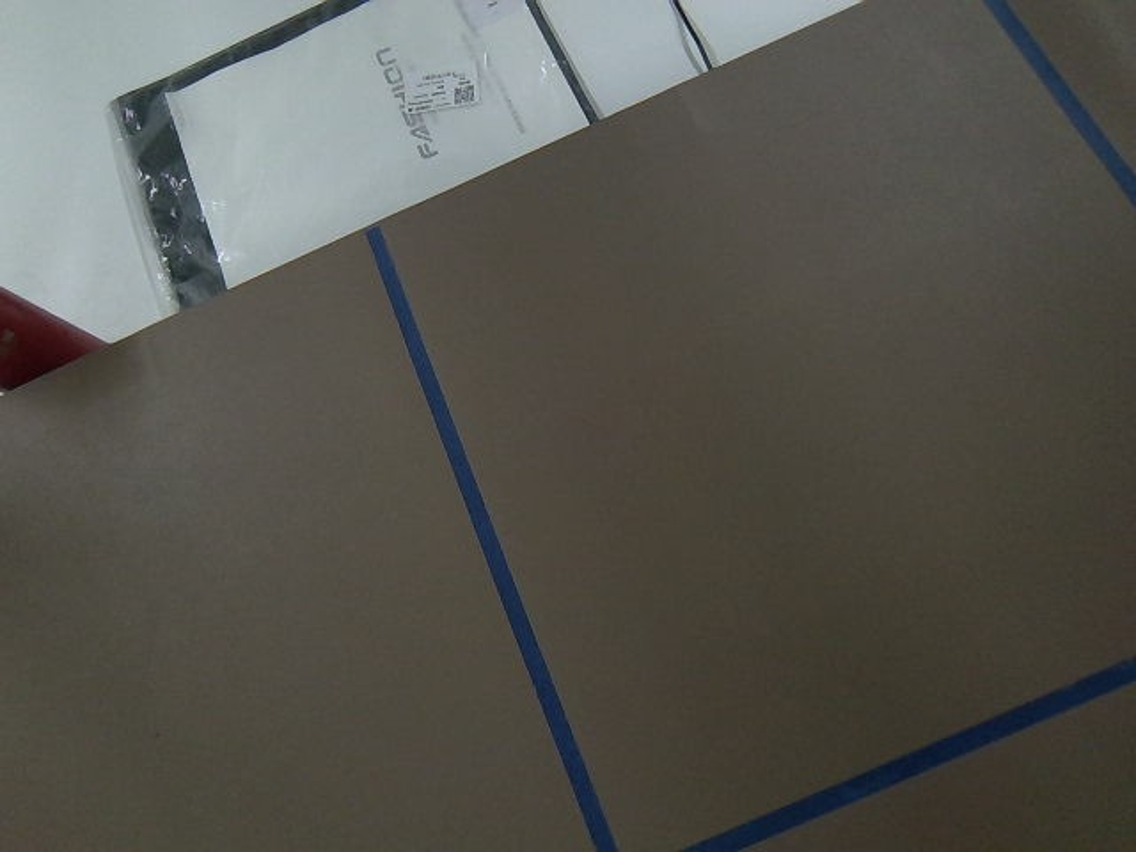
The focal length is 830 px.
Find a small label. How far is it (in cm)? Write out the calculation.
Pixel: (435, 89)
Edges: (407, 94), (478, 88)
Size in the image = √((478 - 407)² + (94 - 88)²) = 71 px
True size ≈ 5.8 cm
Depth = focal length × true size / size in the image = 830 × 5.8 / 71 = 67.8 cm
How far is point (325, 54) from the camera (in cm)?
68.9
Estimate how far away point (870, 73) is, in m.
0.494
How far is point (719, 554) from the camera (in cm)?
43.5
